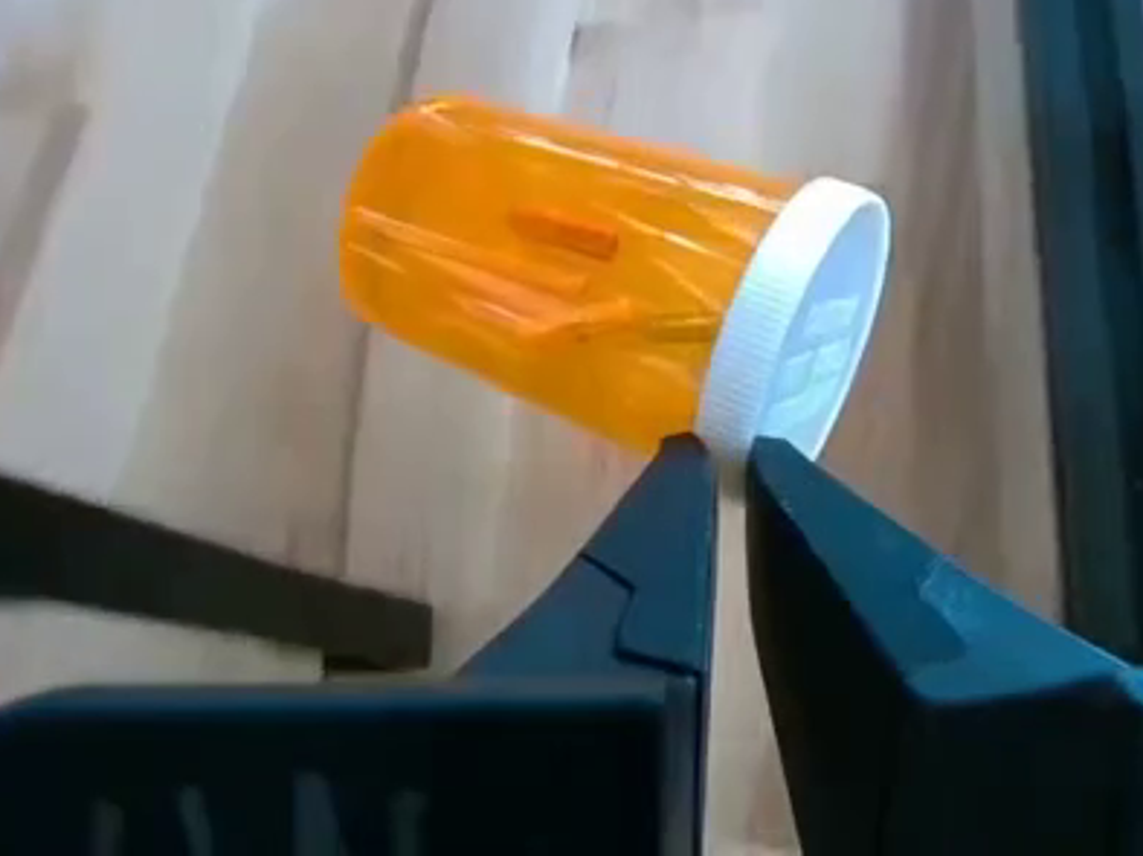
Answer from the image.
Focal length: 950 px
Before I do anything, I need to know how wide the orange bottle is. 3.8 centimeters
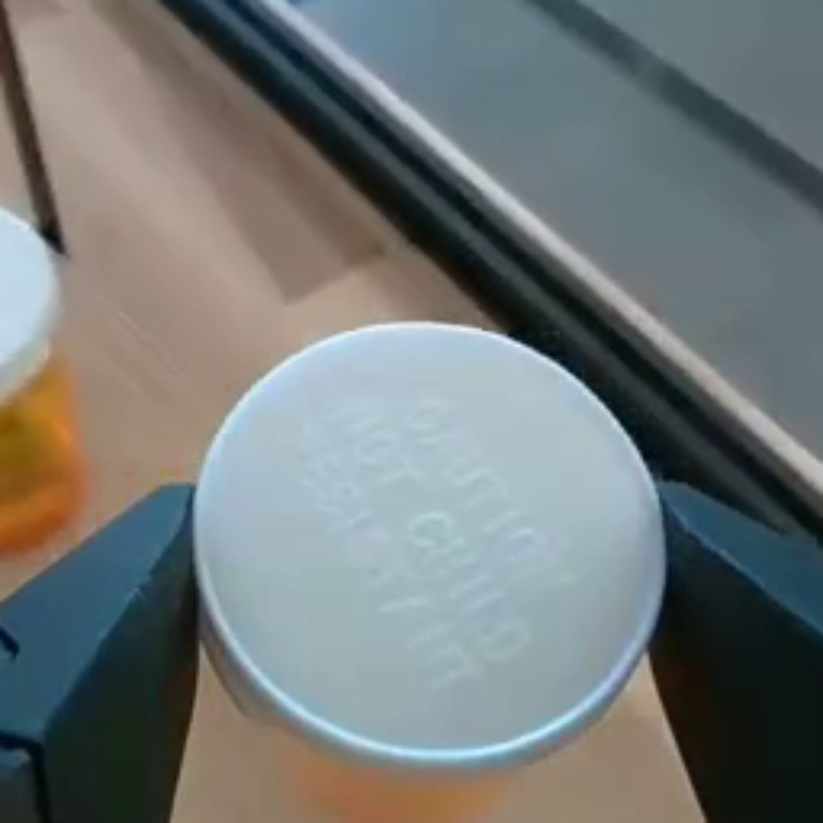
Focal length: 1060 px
Before I do anything, I need to know how wide the white cap at 429,509 is. 4.1 centimeters
